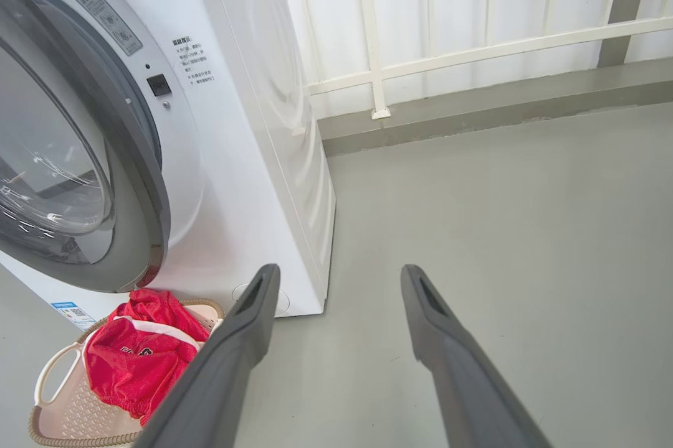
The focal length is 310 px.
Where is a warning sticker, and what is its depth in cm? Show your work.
Pixel: (194, 67)
Endpoints: (176, 65), (207, 55)
Apparent size = sqrt((207 - 176)^2 + (65 - 55)^2) = 33 px
Actual size ≈ 3.6 cm
Depth = focal length * actual size / apparent size = 310 * 3.6 / 33 = 33.8 cm
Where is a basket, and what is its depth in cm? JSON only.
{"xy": [74, 422], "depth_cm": 46.6}
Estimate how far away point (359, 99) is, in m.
1.211
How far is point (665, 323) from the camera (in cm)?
43.7
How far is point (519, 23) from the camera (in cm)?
104.7
